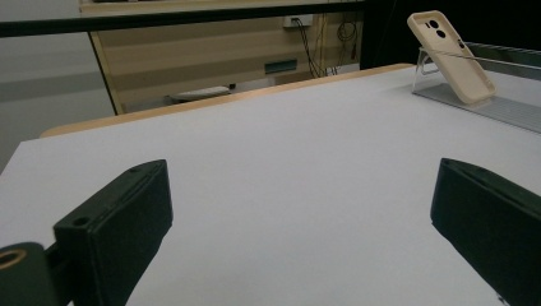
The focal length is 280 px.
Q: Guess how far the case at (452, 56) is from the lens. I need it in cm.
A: 39.9 cm
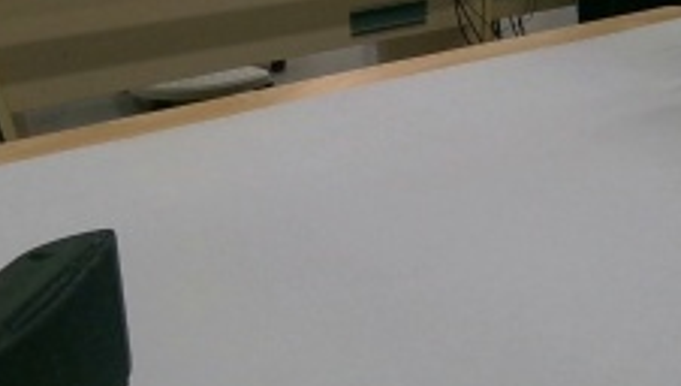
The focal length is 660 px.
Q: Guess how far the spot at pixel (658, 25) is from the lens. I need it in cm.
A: 56.4 cm
